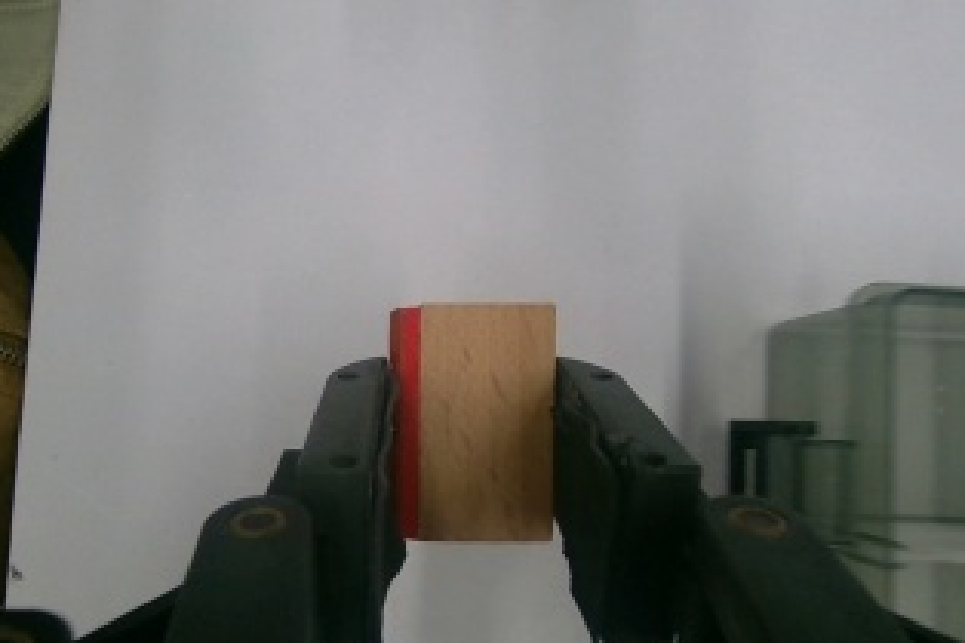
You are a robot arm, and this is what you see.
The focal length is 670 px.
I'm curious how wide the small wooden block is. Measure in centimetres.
It measures about 2.0 centimeters.
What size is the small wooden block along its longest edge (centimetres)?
About 2.9 centimeters.
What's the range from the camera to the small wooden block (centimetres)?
It's roughly 8.4 centimeters from the lens.
